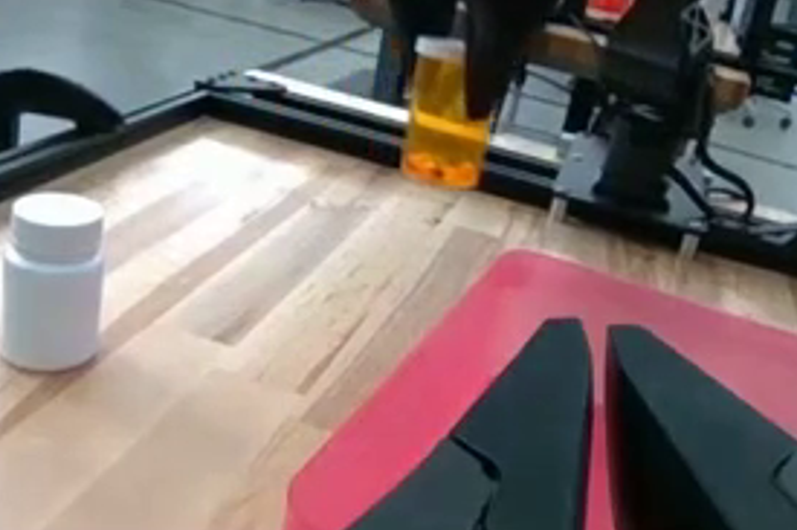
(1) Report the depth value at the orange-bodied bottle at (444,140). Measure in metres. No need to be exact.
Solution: 0.46
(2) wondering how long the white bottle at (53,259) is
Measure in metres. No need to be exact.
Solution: 0.08
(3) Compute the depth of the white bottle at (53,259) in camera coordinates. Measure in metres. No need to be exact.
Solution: 0.39
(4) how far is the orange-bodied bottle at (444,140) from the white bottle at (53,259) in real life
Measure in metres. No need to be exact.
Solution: 0.18
